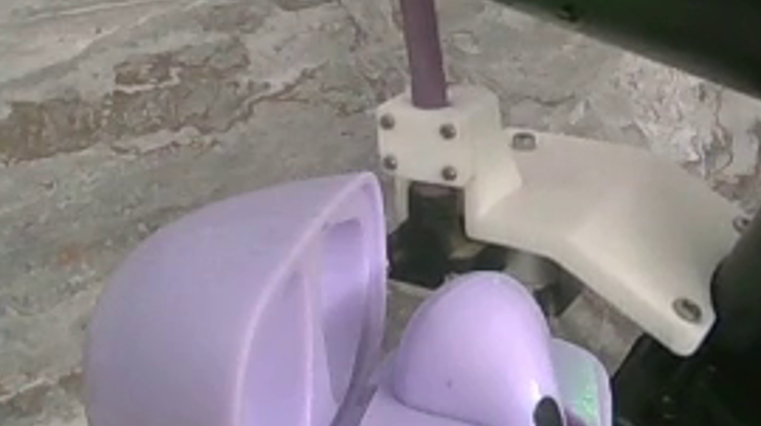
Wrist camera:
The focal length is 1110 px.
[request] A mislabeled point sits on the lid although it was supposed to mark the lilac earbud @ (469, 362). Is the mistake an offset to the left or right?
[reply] Left.
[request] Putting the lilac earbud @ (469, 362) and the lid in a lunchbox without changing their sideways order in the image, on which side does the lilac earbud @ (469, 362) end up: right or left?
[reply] Right.
